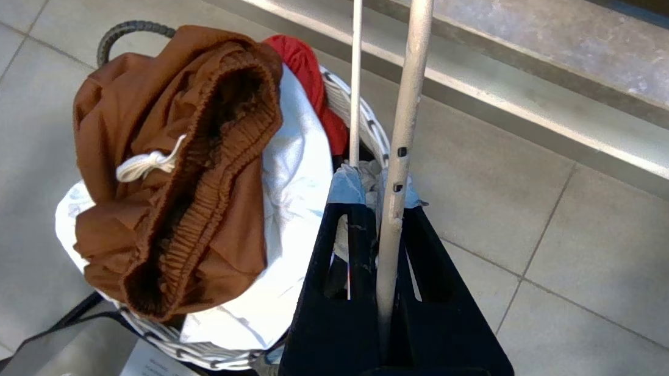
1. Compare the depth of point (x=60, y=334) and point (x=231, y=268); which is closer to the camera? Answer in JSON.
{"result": "point (x=231, y=268)"}
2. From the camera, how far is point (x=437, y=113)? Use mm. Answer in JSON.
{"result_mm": 755}
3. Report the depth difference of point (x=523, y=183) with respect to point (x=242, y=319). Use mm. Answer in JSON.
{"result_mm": 293}
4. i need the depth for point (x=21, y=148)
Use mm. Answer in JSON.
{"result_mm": 880}
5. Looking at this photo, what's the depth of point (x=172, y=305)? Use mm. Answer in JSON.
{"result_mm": 358}
